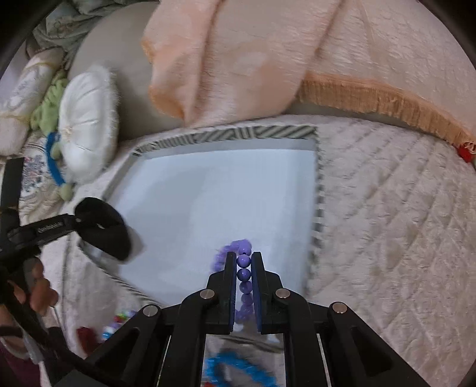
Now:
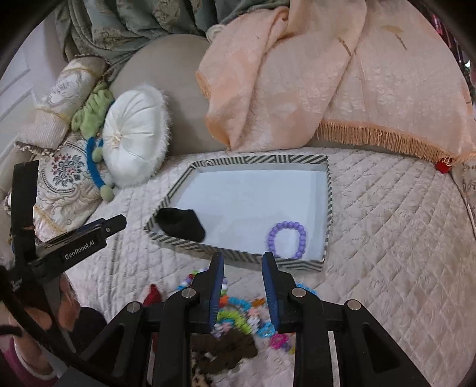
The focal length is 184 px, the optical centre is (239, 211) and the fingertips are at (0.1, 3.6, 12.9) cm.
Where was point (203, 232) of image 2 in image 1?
[130, 246]
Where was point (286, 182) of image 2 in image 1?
[250, 168]
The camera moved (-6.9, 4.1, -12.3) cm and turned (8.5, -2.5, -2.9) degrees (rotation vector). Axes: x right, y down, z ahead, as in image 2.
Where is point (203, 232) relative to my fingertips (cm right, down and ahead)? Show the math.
In image 1: (130, 246)
Lens distortion: too large to triangulate
Depth ≈ 31.7 cm
Right of the camera = (x − centre x) × depth ÷ focal length = (203 − 239) × 31.7 ÷ 184 = -6.2 cm
Down from the camera = (y − centre y) × depth ÷ focal length = (232 − 211) × 31.7 ÷ 184 = 3.6 cm
From the fingertips = (right, down, depth) − fingertips = (-6.2, 3.6, 31.7) − (0.1, 3.6, 12.9) = (-6.3, 0.0, 18.8) cm
Between the fingers? no
